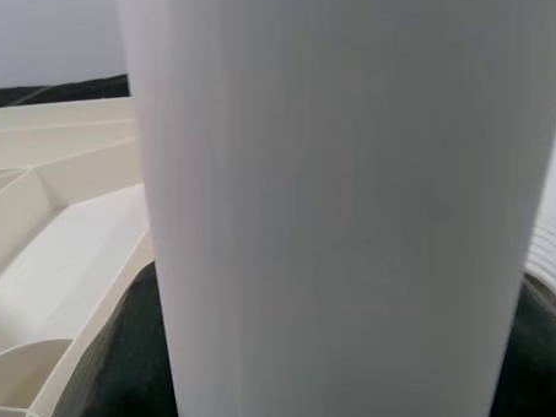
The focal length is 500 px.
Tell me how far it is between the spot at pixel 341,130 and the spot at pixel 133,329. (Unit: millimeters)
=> Roughly 38mm
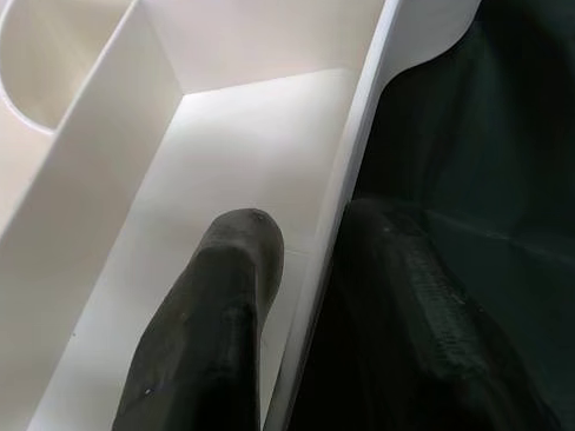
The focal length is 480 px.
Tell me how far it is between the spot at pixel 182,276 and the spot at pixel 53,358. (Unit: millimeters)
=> Roughly 66mm
